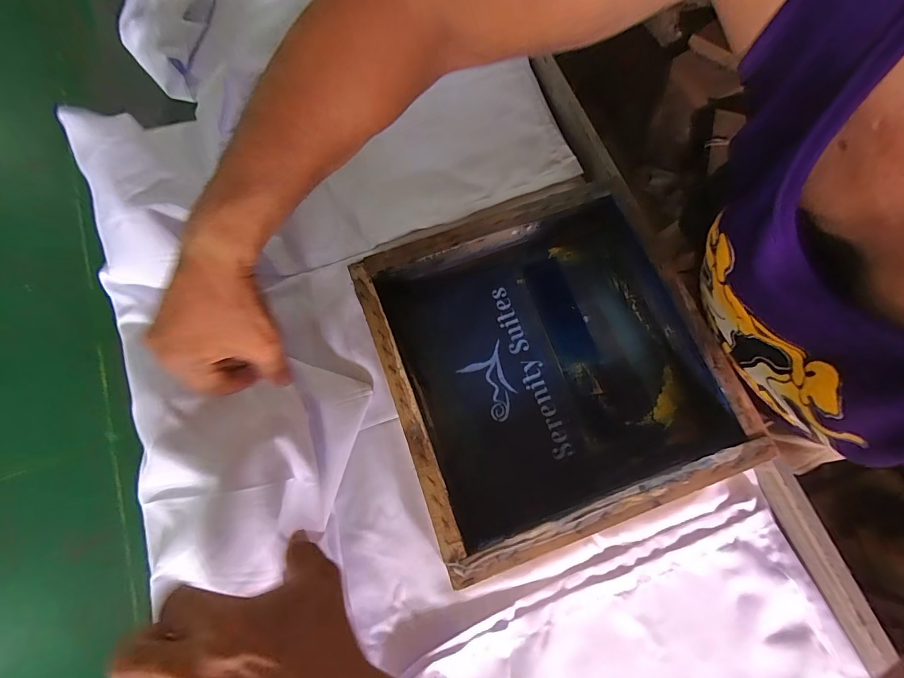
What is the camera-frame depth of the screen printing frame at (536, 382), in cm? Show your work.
Edge pixels: (401, 428), (695, 306)
Physical span across the line of sight: about 34.2 cm
Apparent span = sqrt((695 - 401)^2 + (428 - 306)^2) = 318 px
Focal length: about 400 px
Distance = focal length * physical span / apparent span = 400 * 34.2 / 318 = 43.0 cm
